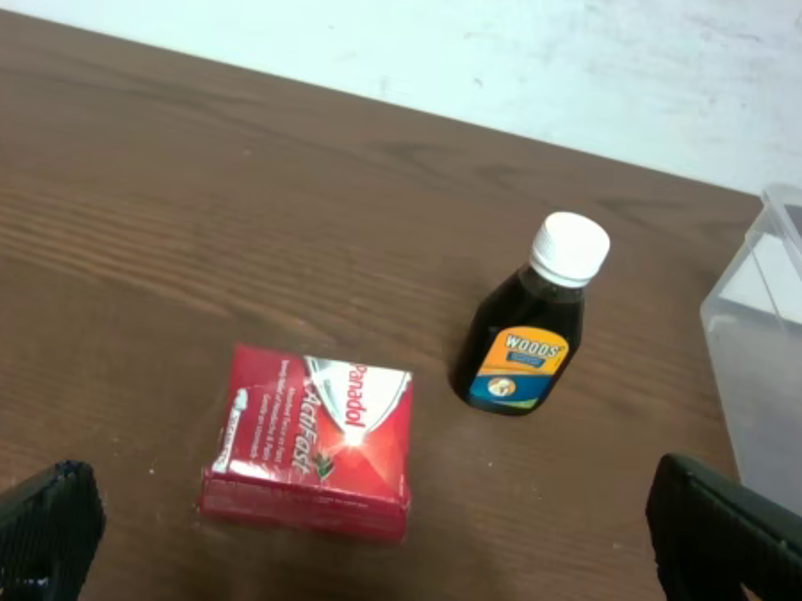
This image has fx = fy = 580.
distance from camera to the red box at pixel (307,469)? 9.1 in
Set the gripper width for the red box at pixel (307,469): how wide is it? 3.0 in
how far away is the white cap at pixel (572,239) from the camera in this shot 9.9 in
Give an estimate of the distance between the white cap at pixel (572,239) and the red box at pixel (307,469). 5.8 in
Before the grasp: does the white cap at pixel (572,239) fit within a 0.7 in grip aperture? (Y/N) N
